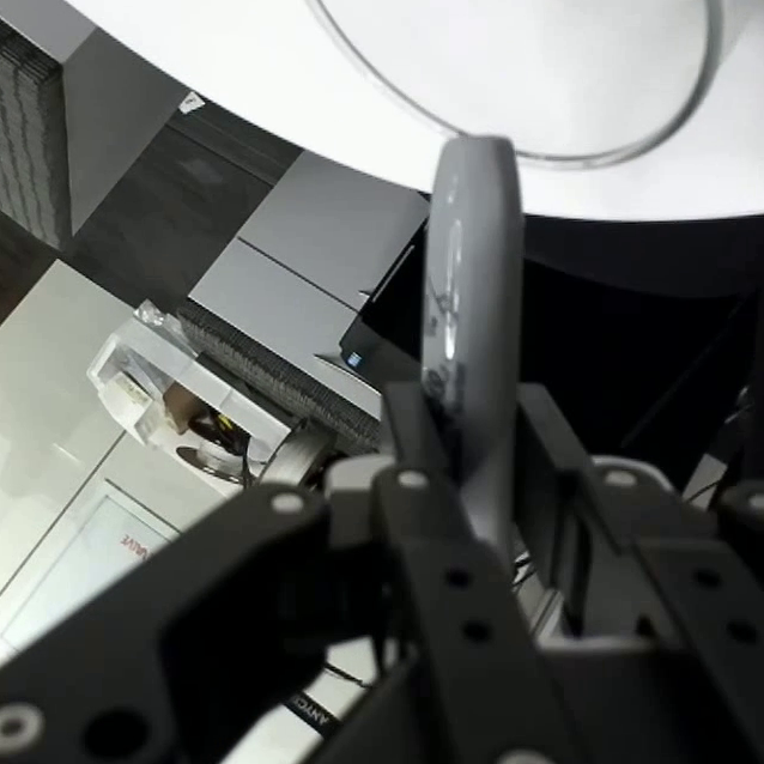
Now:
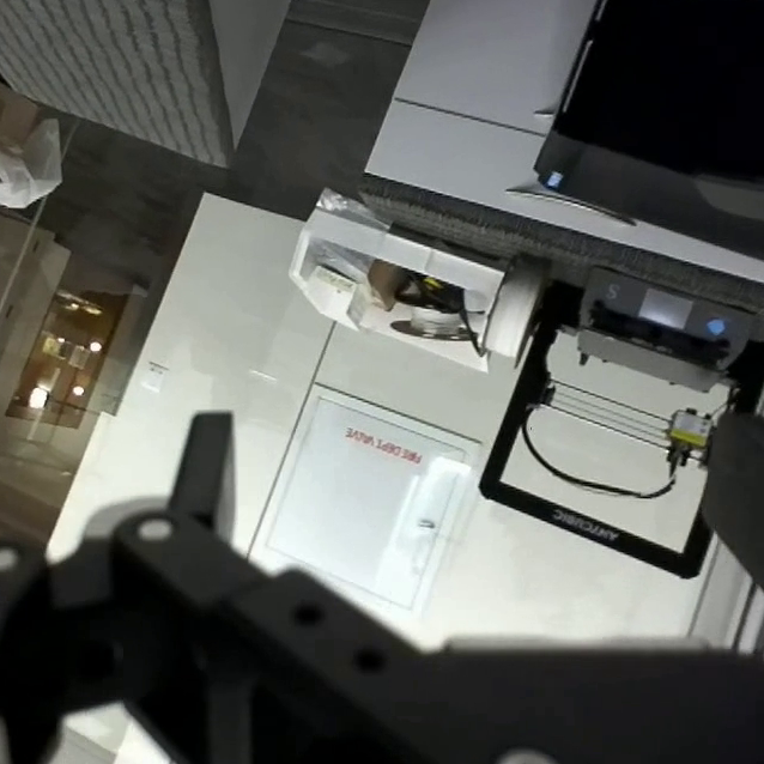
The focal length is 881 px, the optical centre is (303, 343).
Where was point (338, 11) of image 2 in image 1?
[220, 137]
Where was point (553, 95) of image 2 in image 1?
[374, 281]
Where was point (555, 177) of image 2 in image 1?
[354, 358]
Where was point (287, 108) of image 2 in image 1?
[155, 207]
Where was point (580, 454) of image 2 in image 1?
hidden
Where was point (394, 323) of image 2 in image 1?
[180, 448]
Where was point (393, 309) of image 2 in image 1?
[184, 434]
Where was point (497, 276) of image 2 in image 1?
[284, 432]
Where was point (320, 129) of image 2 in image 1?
[181, 237]
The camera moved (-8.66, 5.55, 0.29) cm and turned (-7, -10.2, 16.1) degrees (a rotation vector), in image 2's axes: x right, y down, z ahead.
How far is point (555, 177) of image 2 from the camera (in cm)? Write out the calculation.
Same point in image 1: (354, 358)
Lens distortion: small
With the camera's turn undone = (354, 358) rotated by (7, 10.2, -16.1) degrees = (501, 212)
Disparity in x = 501 - 555 = -54 px
Pixels from centre = 501 - 303 = 198 px
Depth = (focal length · move right - pixels from centre · move ahead) / disparity = (881 · (-8.66) - 198 · 0.29) / (-54) = (-7629.46 - 57.42) / (-54) = -7686.88 / (-54) = 142.3 cm
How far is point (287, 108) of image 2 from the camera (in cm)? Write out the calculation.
Same point in image 1: (155, 207)
Lens distortion: small
With the camera's turn undone = (155, 207) rotated by (7, 10.2, -16.1) degrees = (263, 124)
Disparity in x = 263 - 287 = -24 px
Pixels from centre = 263 - 303 = -40 px
Depth = (focal length · move right - pixels from centre · move ahead) / disparity = (881 · (-8.66) - (-40) · 0.29) / (-24) = (-7629.46 - (-11.6)) / (-24) = -7617.86 / (-24) = 317.4 cm
